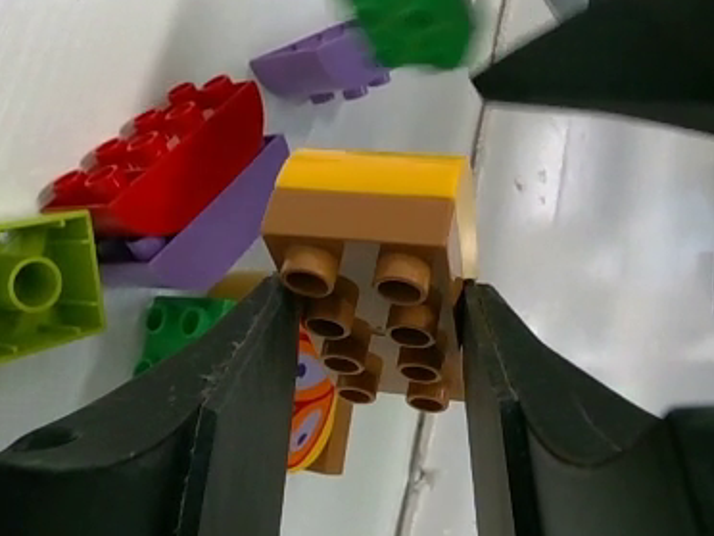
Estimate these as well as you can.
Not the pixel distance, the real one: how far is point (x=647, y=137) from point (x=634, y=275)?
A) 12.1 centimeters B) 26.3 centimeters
A) 12.1 centimeters
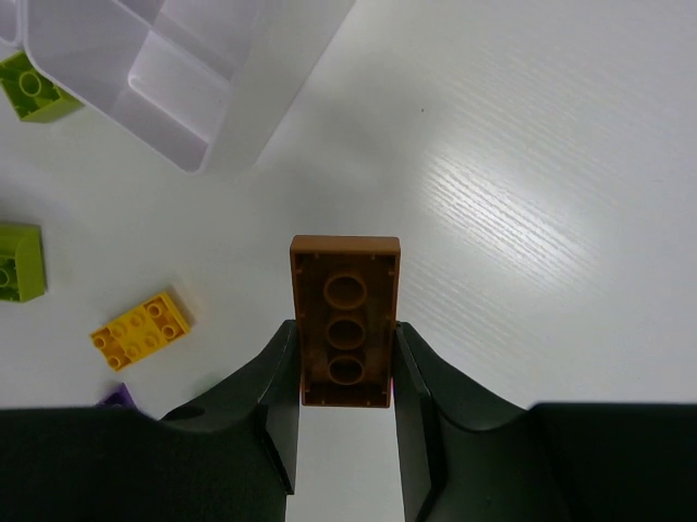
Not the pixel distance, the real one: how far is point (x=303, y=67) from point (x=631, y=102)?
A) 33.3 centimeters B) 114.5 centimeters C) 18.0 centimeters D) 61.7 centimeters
C) 18.0 centimeters
